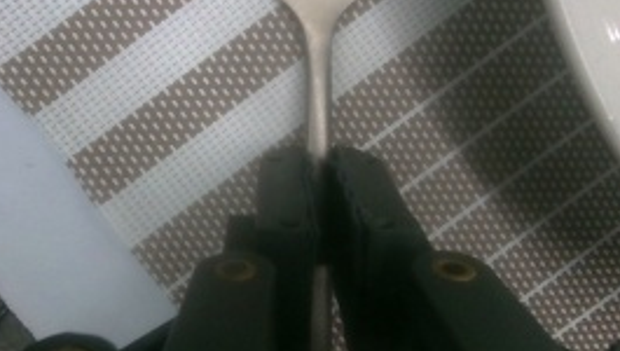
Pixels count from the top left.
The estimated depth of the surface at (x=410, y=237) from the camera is 7.4 cm.
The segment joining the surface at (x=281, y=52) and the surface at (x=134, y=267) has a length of 5.8 cm.
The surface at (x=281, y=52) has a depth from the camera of 10.5 cm.
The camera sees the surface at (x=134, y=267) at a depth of 11.2 cm.
